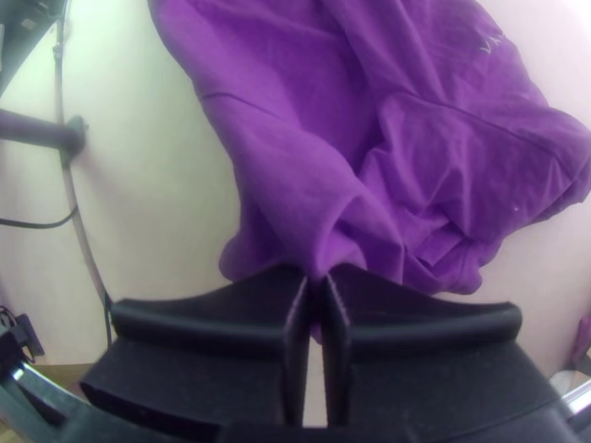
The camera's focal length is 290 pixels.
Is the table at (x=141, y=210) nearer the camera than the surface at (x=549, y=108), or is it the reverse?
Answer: the surface at (x=549, y=108)
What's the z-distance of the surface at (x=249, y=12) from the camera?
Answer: around 18.4 centimeters
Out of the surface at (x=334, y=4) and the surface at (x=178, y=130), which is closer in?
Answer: the surface at (x=334, y=4)
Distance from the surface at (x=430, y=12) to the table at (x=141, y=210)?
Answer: around 30.9 centimeters
